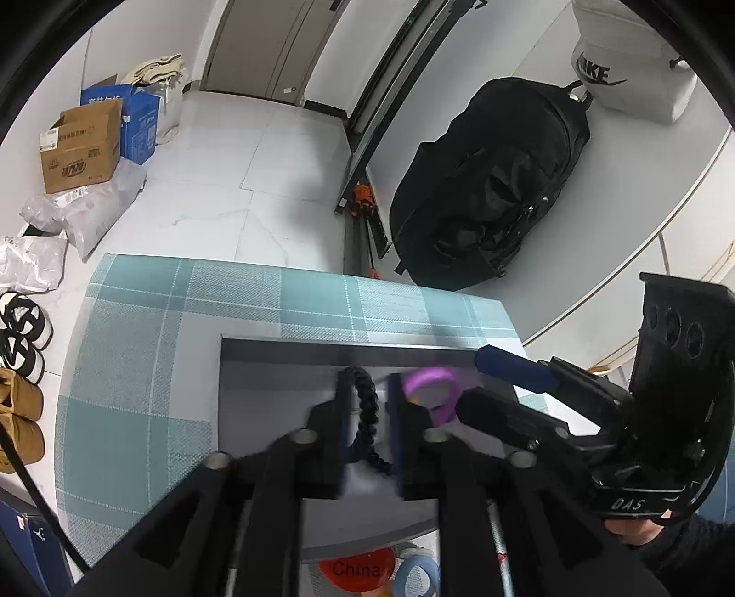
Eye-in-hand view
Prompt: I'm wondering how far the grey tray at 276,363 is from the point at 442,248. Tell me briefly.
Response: The straight-line distance between the point at 442,248 and the grey tray at 276,363 is 39 cm.

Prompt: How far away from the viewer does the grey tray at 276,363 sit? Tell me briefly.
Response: The grey tray at 276,363 sits 14 cm from the camera.

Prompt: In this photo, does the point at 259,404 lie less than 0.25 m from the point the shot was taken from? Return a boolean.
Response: true

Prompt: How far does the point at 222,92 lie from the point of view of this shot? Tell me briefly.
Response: Seen from the camera, the point at 222,92 lies at a depth of 145 cm.

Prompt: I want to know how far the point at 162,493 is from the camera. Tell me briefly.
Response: Relative to the camera, the point at 162,493 sits at a depth of 10 cm.

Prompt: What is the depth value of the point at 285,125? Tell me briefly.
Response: From the lens, the point at 285,125 is about 141 cm away.

